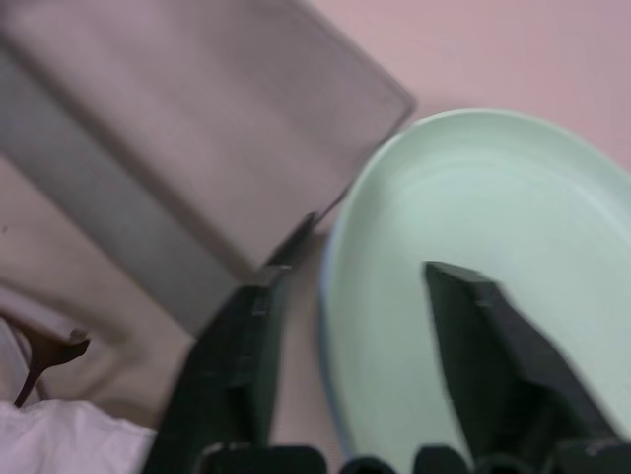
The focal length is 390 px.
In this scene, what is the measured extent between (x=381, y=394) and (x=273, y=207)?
8.0cm

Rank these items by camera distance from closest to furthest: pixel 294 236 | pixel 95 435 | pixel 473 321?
pixel 473 321 → pixel 95 435 → pixel 294 236

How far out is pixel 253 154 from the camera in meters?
0.16

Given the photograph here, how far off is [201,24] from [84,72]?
5.8 centimetres

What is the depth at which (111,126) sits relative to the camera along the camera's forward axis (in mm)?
150

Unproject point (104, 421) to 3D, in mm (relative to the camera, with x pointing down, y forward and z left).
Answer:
(55, 115, 61)

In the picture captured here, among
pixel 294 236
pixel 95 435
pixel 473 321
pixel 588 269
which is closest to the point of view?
pixel 473 321

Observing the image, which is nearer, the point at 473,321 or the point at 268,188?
the point at 473,321

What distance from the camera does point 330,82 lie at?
0.19m

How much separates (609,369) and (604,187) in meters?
0.09

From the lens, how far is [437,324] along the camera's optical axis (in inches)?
3.74

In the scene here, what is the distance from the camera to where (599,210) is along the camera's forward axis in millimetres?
188

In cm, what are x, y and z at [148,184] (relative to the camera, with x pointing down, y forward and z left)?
(-2.0, 14.5, 6.0)

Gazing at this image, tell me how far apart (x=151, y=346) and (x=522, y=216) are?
0.548 ft

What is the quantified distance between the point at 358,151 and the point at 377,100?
33 mm

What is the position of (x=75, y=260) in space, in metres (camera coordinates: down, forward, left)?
(0.007, 0.125, 0.076)

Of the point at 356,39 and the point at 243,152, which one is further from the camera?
the point at 356,39

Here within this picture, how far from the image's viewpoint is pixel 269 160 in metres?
0.17

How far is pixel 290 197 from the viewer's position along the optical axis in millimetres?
161

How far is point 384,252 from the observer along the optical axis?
147 mm

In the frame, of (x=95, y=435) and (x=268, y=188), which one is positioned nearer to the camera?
(x=95, y=435)

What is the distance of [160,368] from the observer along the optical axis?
0.404ft

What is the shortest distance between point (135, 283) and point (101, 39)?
0.365ft
